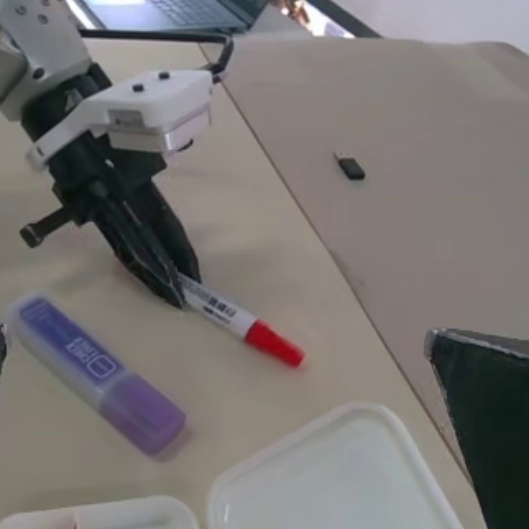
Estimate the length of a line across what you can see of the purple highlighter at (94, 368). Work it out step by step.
Physical size ≈ 2.5 cm
Endpoints: (75, 392), (109, 352)
Size in the image = √((109 - 75)² + (392 - 352)²) = 52 px
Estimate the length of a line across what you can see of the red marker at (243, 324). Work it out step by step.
Physical size ≈ 7.8 cm
Endpoints: (182, 286), (301, 361)
Size in the image = √((301 - 182)² + (361 - 286)²) = 141 px
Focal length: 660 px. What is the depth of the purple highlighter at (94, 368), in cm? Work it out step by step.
Depth = focal length · physical size / size in the image = 660 · 2.5 / 52 = 31.7 cm
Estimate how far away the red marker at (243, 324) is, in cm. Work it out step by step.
Depth = focal length · physical size / size in the image = 660 · 7.8 / 141 = 36.5 cm
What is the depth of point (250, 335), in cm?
35.7
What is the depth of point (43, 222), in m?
0.351
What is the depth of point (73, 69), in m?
0.344
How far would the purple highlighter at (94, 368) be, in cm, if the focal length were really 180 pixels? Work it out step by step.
Depth = focal length · physical size / size in the image = 180 · 2.5 / 52 = 8.7 cm
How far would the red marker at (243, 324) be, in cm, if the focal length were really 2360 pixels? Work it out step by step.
Depth = focal length · physical size / size in the image = 2360 · 7.8 / 141 = 130.6 cm
